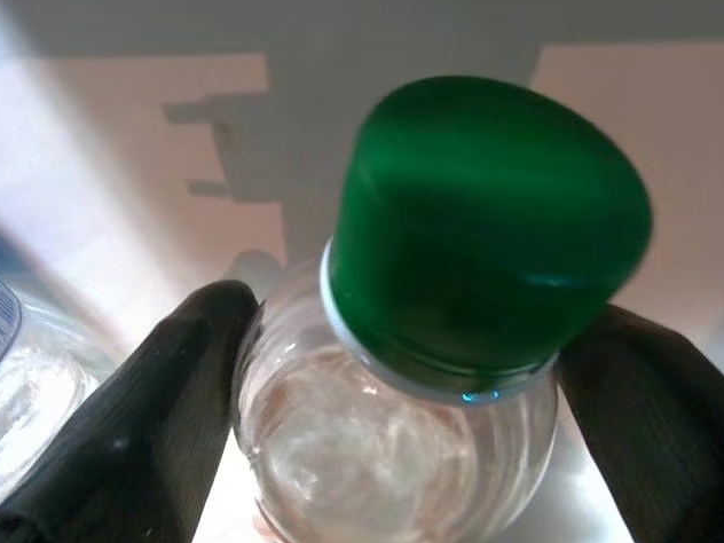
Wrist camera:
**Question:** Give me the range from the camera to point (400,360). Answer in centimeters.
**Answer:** In this image, the depth of point (400,360) is roughly 7.5 cm.

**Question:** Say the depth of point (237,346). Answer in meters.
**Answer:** The depth of point (237,346) is 0.086 m.

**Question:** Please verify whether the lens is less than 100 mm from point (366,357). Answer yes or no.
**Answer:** yes

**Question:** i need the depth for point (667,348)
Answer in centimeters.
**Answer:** Seen from the camera, point (667,348) lies at a depth of 7.1 cm.

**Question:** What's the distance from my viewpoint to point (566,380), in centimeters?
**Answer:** Point (566,380) sits 8.4 cm from the camera.

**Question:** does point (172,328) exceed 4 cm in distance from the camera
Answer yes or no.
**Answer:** yes

